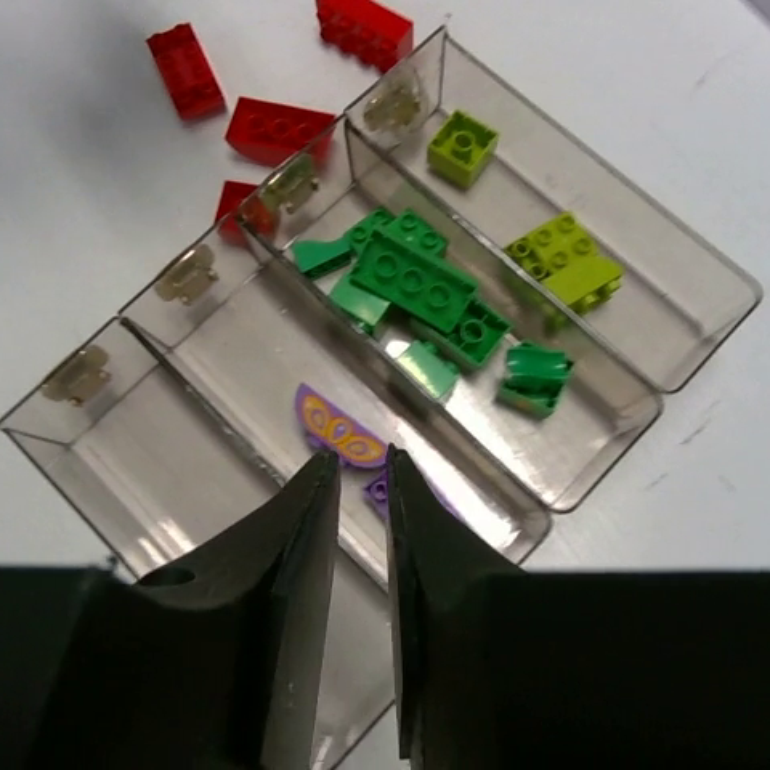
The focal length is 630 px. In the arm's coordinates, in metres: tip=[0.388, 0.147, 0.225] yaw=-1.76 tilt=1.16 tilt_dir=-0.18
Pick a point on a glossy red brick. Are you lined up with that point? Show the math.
Glossy red brick: pixel (268, 132)
Spot straight below the gripper: (384, 526)
Error right in the picture ≈ -0.073 m
Error up in the picture ≈ 0.239 m
Picture right, in the arm's axes = (cos(yaw), sin(yaw)) = (cos(-1.76), sin(-1.76)) = (-0.188, -0.982)
Picture up, in the arm's axes = (-sin(yaw), cos(yaw)) = (0.982, -0.188)
Move = error right × picture right + error up × picture up = -0.073 × (-0.188, -0.982) + 0.239 × (0.982, -0.188) = (0.248, 0.027) m
Target = tip + move = (0.388, 0.147) + (0.248, 0.027) = (0.636, 0.174) m
Length of the move = √(0.248² + 0.027²) = 0.249 m
Lined up (within 0.02 m)? 0.249 ≥ 0.02, so no
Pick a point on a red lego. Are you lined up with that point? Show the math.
Red lego: pixel (183, 64)
Spot straight below the gripper: (384, 526)
Error right in the picture ≈ -0.132 m
Error up in the picture ≈ 0.290 m
Picture right, in the arm's axes = (cos(yaw), sin(yaw)) = (cos(-1.76), sin(-1.76)) = (-0.188, -0.982)
Picture up, in the arm's axes = (-sin(yaw), cos(yaw)) = (0.982, -0.188)
Move = error right × picture right + error up × picture up = -0.132 × (-0.188, -0.982) + 0.290 × (0.982, -0.188) = (0.310, 0.075) m
Target = tip + move = (0.388, 0.147) + (0.310, 0.075) = (0.698, 0.222) m
Length of the move = √(0.310² + 0.075²) = 0.319 m
Lined up (within 0.02 m)? 0.319 ≥ 0.02, so no
